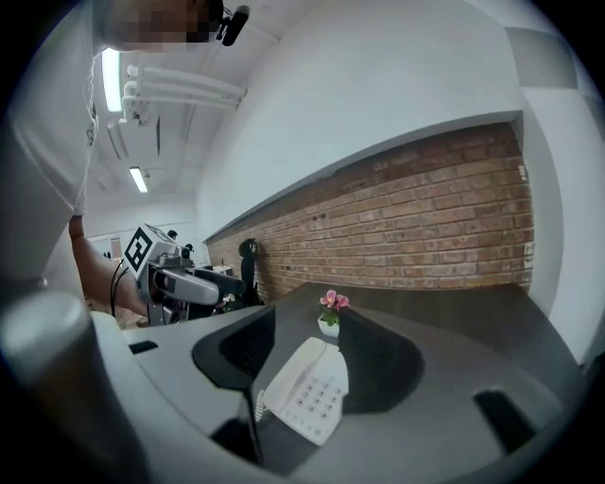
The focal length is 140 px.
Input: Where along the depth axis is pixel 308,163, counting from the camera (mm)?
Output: 719 mm
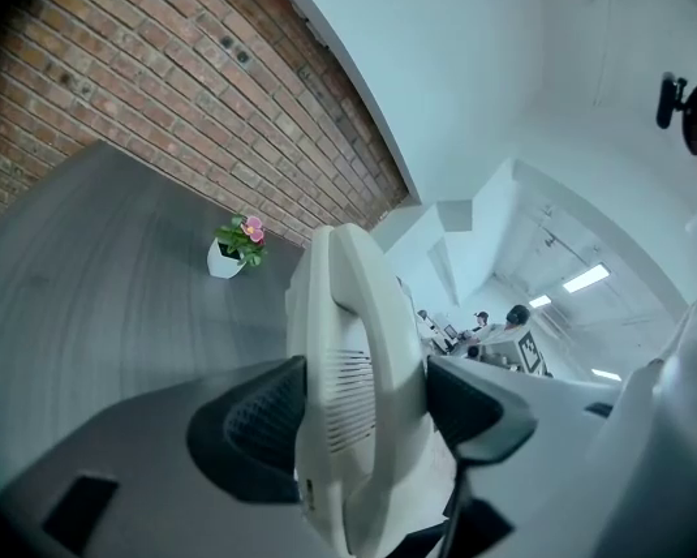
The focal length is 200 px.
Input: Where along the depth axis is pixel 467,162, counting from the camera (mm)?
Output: 947 mm
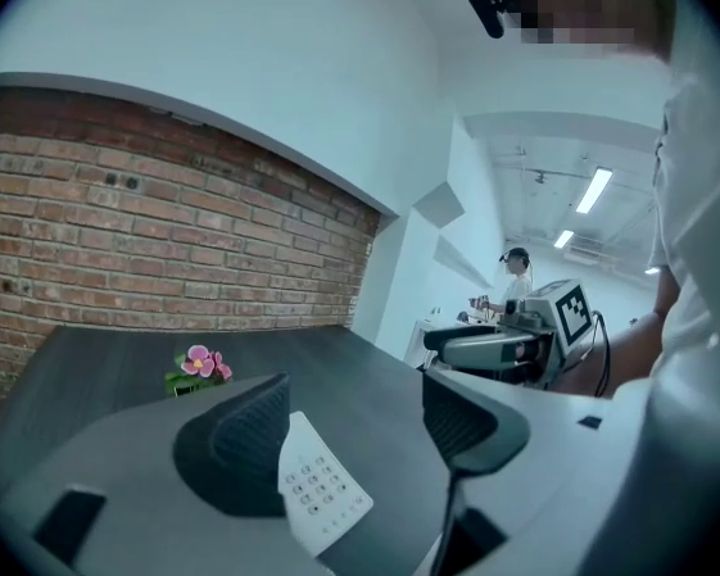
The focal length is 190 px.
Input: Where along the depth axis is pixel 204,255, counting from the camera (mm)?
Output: 519 mm
